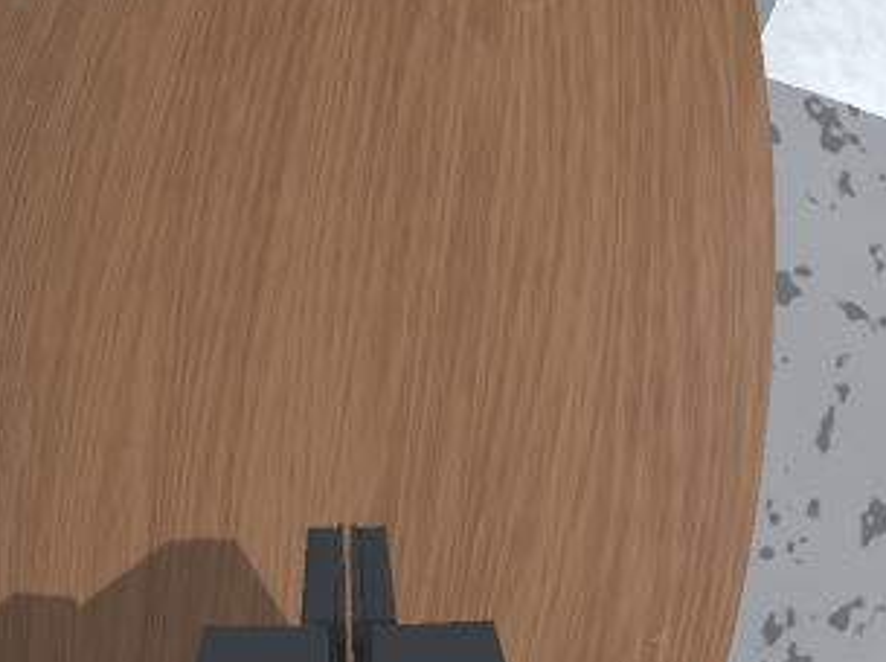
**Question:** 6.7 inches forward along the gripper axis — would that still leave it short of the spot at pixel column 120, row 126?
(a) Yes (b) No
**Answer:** b

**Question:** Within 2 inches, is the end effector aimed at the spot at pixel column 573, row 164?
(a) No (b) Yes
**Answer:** a

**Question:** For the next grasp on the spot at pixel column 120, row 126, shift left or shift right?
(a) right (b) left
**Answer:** b

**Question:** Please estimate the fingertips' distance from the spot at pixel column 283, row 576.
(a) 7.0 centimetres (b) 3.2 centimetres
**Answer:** b

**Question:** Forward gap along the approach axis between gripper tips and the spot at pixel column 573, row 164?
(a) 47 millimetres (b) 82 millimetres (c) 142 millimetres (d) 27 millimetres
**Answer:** a

